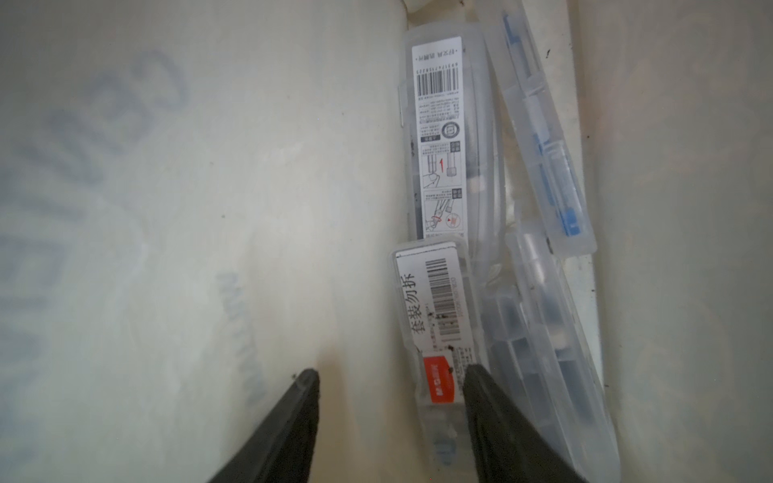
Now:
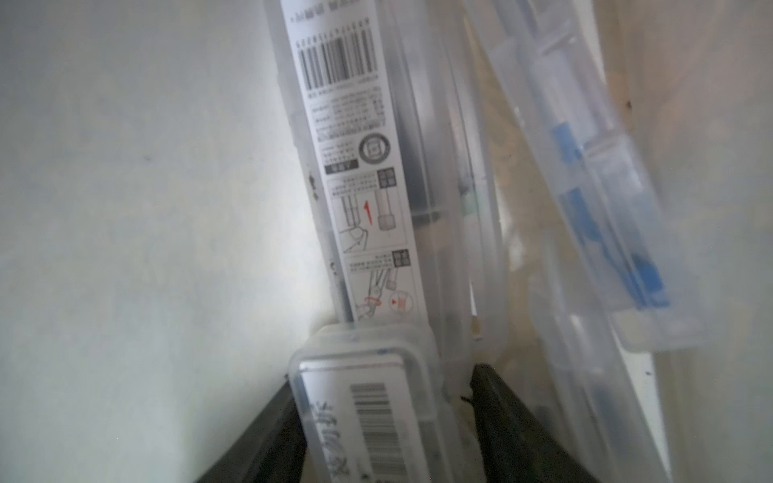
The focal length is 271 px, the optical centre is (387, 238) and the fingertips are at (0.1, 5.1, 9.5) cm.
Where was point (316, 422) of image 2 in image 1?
[403, 287]
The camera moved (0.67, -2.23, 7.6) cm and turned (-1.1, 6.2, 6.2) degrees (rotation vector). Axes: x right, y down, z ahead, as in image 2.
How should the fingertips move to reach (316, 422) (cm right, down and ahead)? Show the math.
Same point in image 1: (403, 287)
Lens distortion: small
Corrected for the turn = (403, 287) rotated by (1.1, -6.2, -6.2) degrees = (379, 281)
Shift in y = 281 - 422 = -141 px
Pixels from centre = 281 - 238 = 43 px
Depth = (focal length * move down - pixels from centre * move ahead) / shift = (271 * (-2.23) - 43 * 7.6) / (-141) = (-604.33 - 326.8) / (-141) = -931.13 / (-141) = 6.6 cm
Right of the camera ≈ -1.7 cm
Down from the camera ≈ 4.2 cm
From the fingertips = (right, down, depth) - fingertips = (-1.7, 4.2, 6.6) - (0.1, 5.1, 9.5) = (-1.8, -0.9, -2.9) cm
Between the fingers? no
